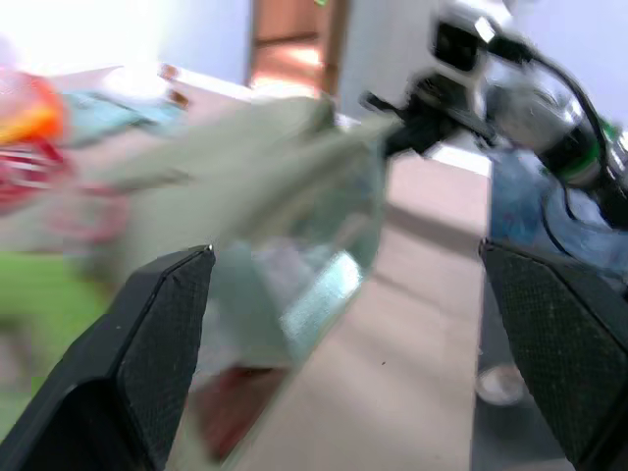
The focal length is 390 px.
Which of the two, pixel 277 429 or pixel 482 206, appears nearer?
pixel 277 429

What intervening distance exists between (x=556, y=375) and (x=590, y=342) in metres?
0.01

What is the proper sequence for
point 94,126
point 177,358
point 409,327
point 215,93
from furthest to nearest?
point 215,93 > point 94,126 > point 409,327 > point 177,358

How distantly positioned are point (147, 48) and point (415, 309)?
0.85 m

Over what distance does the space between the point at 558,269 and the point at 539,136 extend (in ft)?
1.07

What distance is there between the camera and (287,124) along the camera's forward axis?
0.793ft

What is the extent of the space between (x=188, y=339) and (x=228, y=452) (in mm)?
163

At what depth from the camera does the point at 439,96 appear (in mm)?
319

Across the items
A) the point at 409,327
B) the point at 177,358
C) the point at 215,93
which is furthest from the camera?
the point at 215,93

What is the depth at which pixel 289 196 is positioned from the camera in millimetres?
199

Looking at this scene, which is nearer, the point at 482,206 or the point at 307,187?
the point at 307,187

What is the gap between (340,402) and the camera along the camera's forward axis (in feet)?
0.82

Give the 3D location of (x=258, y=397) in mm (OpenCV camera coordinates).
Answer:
(-35, 100, 239)

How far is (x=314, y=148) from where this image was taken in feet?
0.71

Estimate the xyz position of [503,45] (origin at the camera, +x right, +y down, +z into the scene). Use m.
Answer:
(0.139, -0.141, 0.283)

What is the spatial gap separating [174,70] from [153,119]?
4.37 inches

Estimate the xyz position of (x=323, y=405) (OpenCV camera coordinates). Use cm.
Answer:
(0.5, 10.8, 24.6)

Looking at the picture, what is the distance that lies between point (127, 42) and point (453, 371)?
2.896 ft

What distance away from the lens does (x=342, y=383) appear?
0.860 ft

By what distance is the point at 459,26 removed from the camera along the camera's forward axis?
0.28m

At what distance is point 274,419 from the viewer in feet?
0.77

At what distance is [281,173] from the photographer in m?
0.20

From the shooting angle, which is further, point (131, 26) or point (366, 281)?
point (131, 26)
